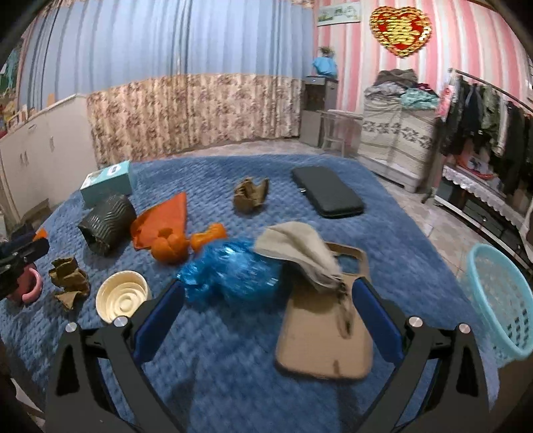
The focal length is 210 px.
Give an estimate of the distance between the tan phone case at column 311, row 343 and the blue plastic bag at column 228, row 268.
About 9.1 centimeters.

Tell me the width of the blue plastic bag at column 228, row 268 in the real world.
About 5.4 centimeters.

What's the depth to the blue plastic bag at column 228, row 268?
About 15.3 centimeters.

